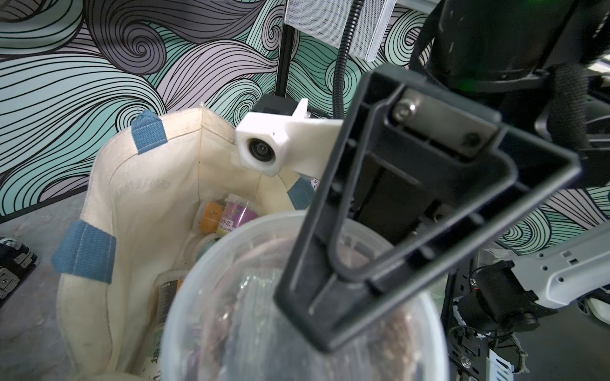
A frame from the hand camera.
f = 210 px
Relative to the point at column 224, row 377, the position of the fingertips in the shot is higher.
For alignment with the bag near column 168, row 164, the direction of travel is left.
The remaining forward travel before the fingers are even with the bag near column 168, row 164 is 217 millimetres.
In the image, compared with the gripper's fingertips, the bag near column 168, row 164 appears higher.
